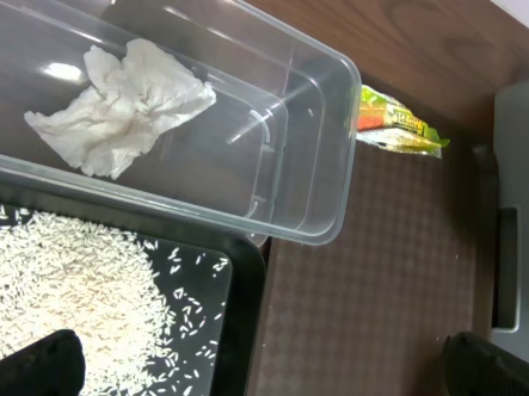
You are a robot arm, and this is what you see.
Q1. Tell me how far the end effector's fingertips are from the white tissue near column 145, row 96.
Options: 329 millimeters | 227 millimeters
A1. 227 millimeters

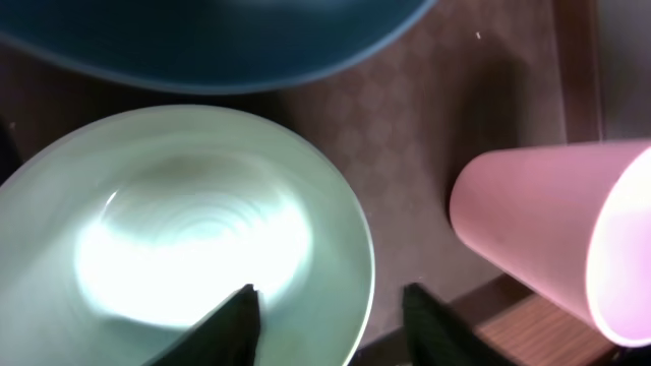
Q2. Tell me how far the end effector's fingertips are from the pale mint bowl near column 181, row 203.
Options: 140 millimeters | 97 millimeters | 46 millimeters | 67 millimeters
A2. 67 millimeters

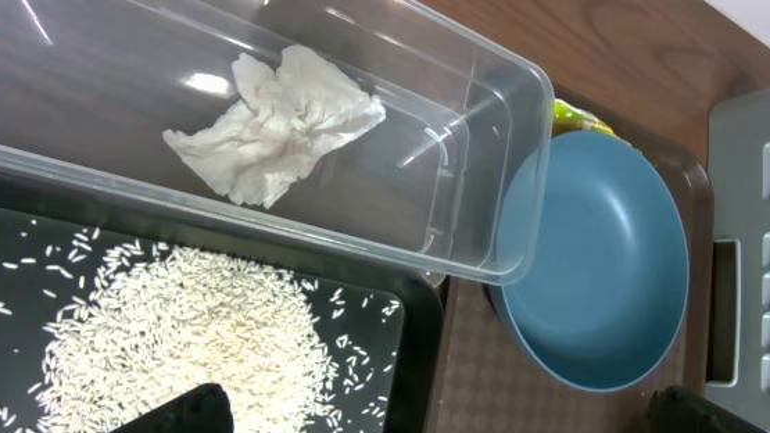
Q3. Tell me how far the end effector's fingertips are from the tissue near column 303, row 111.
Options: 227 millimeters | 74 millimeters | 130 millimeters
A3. 227 millimeters

